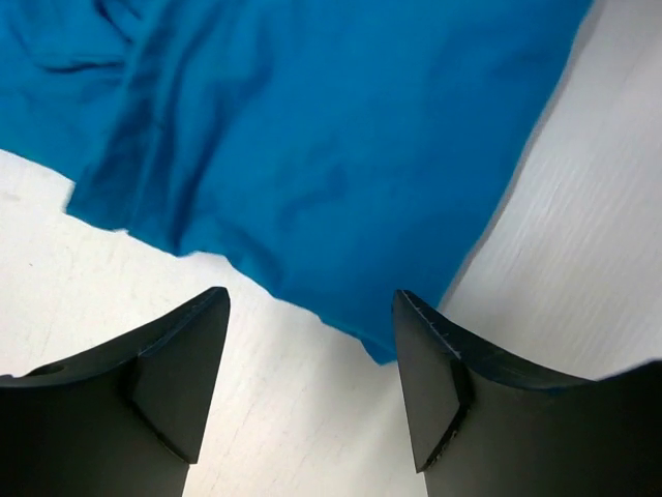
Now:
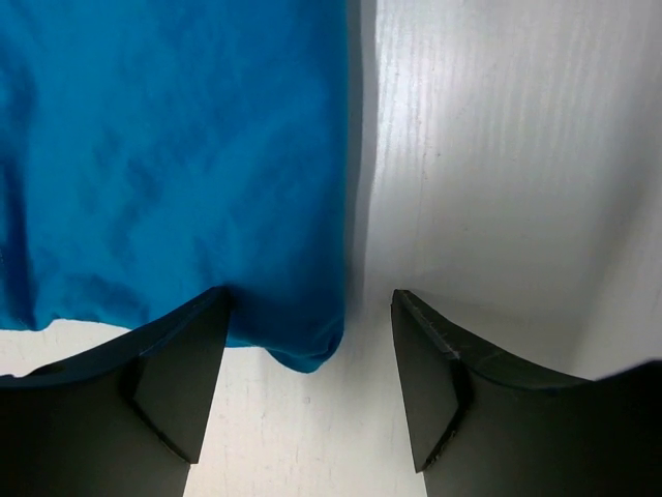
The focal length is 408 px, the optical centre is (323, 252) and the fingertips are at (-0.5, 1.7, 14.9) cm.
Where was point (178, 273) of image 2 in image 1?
[324, 256]
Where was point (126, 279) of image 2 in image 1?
[272, 242]
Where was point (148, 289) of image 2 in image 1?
[290, 258]
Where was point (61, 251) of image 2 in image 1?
[226, 201]
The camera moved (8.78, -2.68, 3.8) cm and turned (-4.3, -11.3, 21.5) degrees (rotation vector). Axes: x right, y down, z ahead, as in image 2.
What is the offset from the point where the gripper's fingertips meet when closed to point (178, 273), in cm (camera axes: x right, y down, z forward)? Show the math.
Match in image 1: (324, 256)
Lens distortion: small
With the camera's turn undone = (324, 256) rotated by (4.3, 11.3, -21.5) degrees = (399, 210)
Shift in x = 399 - 178 = 221 px
Pixels from centre = 399 - 323 = 76 px
Depth = (focal length * move right - pixels from centre * move ahead) / shift = (408 * 8.78 - 76 * 3.8) / 221 = (3582.24 - 288.8) / 221 = 3293.44 / 221 = 14.9 cm
Right of the camera = (x - centre x) * depth / focal length = (178 - 323) * 14.9 / 408 = -5.3 cm
Down from the camera = (y - centre y) * depth / focal length = (273 - 252) * 14.9 / 408 = 0.8 cm
Offset = (right, down, depth) - fingertips = (-5.3, 0.8, 14.9) - (-0.5, 1.7, 14.9) = (-4.8, -0.9, 0.0) cm
If I closed now, would that point be between the fingertips? maybe
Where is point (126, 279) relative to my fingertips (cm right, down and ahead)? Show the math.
Match in image 1: (272, 242)
Lens distortion: small
With the camera's turn undone = (272, 242) rotated by (4.3, 11.3, -21.5) degrees = (345, 216)
Shift in x = 345 - 126 = 219 px
Pixels from centre = 345 - 323 = 22 px
Depth = (focal length * move right - pixels from centre * move ahead) / shift = (408 * 8.78 - 22 * 3.8) / 219 = (3582.24 - 83.6) / 219 = 3498.64 / 219 = 16.0 cm
Right of the camera = (x - centre x) * depth / focal length = (126 - 323) * 16.0 / 408 = -7.7 cm
Down from the camera = (y - centre y) * depth / focal length = (279 - 252) * 16.0 / 408 = 1.1 cm
Offset = (right, down, depth) - fingertips = (-7.7, 1.1, 16.0) - (-0.5, 1.7, 14.9) = (-7.2, -0.6, 1.1) cm
If I closed now, would that point be between the fingertips? no
